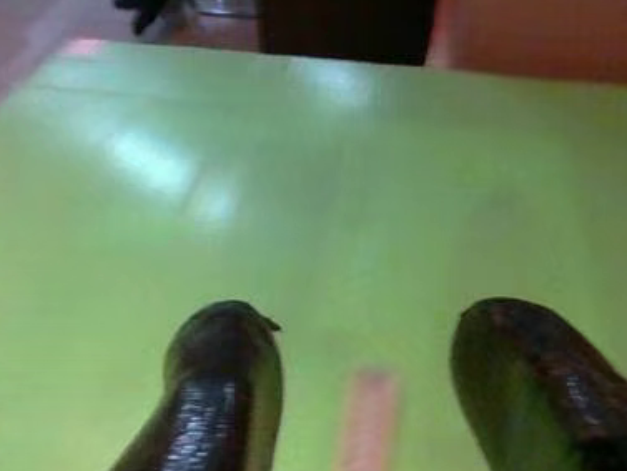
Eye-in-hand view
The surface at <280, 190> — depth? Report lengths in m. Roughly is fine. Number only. 0.33
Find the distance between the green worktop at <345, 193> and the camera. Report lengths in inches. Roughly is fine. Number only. 13
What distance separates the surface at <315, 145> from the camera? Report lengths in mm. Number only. 363
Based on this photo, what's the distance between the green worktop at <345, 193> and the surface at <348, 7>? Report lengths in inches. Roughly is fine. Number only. 24
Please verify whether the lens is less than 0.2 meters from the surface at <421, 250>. nope
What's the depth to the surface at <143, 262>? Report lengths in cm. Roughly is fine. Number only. 29
